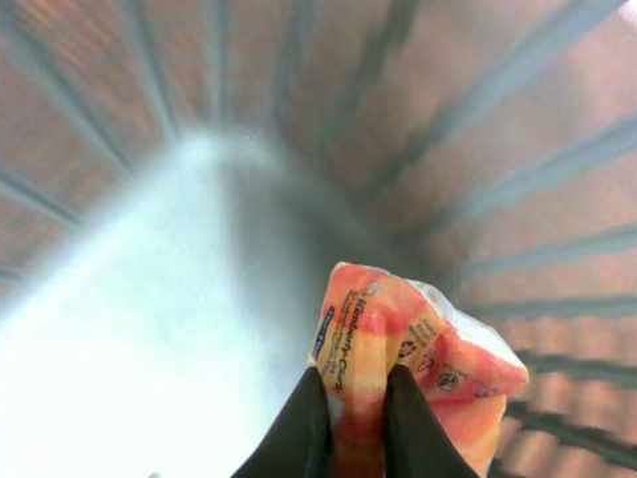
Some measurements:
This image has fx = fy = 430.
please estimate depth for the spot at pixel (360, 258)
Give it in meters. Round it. About 0.26 meters from the camera.
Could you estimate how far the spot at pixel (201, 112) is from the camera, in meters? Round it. It's about 0.24 meters away.
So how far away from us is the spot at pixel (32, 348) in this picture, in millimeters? It's 220 millimeters away.
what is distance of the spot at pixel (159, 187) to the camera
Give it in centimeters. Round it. Looks like 24 centimeters.
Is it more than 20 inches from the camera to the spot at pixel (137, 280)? No.
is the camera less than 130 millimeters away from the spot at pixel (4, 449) No.
